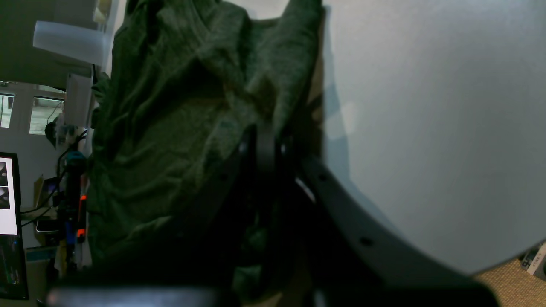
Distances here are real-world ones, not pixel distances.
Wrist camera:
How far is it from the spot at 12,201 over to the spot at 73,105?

About 431 millimetres apart.

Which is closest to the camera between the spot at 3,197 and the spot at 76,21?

The closer one is the spot at 76,21.

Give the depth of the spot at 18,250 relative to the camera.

Its depth is about 793 millimetres.

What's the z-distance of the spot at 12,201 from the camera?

About 778 millimetres from the camera.

